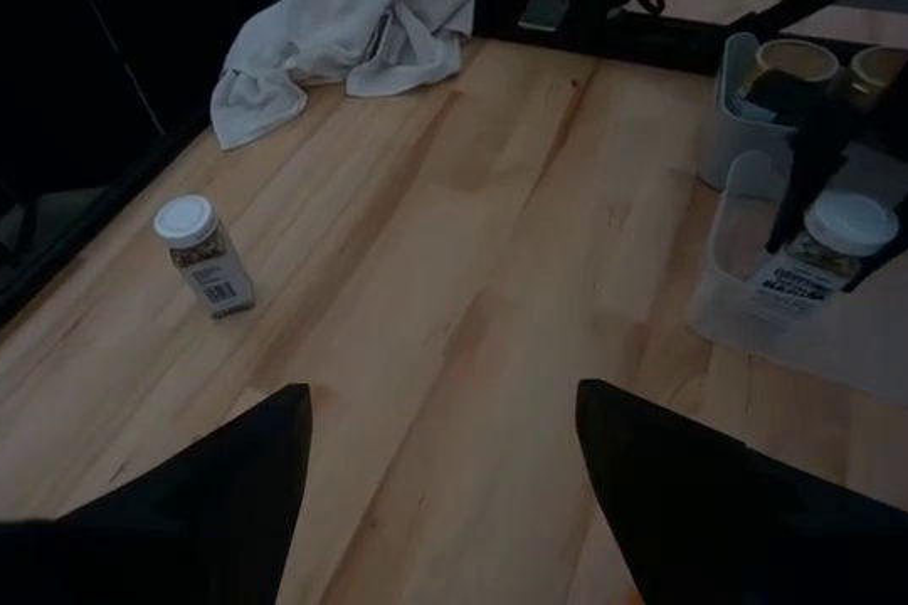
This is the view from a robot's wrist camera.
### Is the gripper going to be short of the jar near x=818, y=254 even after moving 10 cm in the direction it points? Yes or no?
Yes

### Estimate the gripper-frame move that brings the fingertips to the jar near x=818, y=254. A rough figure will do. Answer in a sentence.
The fingertips will meet the jar near x=818, y=254 after a gripper-frame move of 25 cm right, 3 cm down and 23 cm forward.

